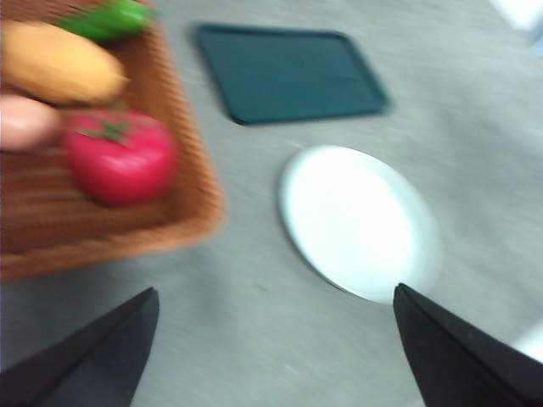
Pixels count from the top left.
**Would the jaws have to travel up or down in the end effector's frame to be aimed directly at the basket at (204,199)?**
down

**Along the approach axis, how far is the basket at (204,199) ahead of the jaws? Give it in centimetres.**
19.3 cm

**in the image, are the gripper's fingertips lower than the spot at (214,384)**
no

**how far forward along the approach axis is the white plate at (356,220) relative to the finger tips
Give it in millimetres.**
300 mm

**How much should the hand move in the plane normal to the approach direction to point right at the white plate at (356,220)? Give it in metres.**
right: 0.089 m / down: 0.101 m

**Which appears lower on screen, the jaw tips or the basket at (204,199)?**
the jaw tips

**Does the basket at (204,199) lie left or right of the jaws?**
left

